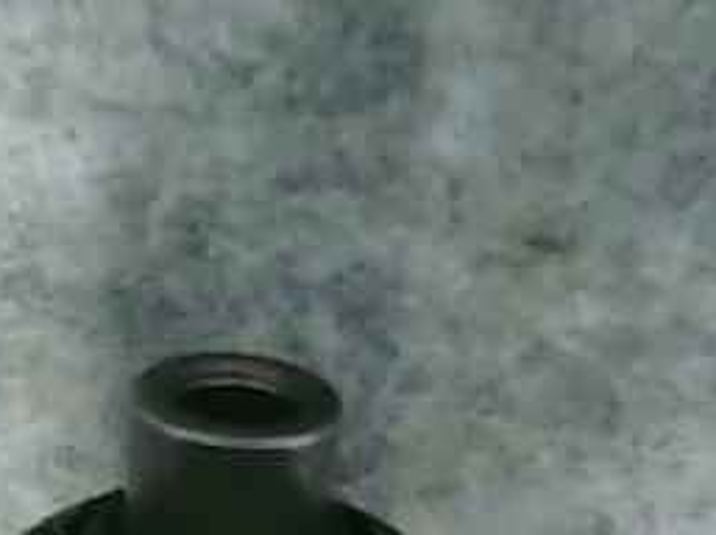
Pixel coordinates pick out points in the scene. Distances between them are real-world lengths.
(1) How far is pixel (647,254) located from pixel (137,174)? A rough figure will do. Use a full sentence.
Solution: Between pixel (647,254) and pixel (137,174), the distance is 5 cm.
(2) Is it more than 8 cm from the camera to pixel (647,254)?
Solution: yes
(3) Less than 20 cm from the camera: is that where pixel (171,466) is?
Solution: yes
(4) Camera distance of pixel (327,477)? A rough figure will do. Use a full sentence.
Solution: Seen from the camera, pixel (327,477) lies at a depth of 11 cm.
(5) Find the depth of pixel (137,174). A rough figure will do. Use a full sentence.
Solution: Relative to the camera, pixel (137,174) sits at a depth of 11 cm.
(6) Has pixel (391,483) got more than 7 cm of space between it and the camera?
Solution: yes
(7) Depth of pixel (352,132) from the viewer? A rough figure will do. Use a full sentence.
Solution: As far as I can tell, pixel (352,132) is 11 cm from the camera.
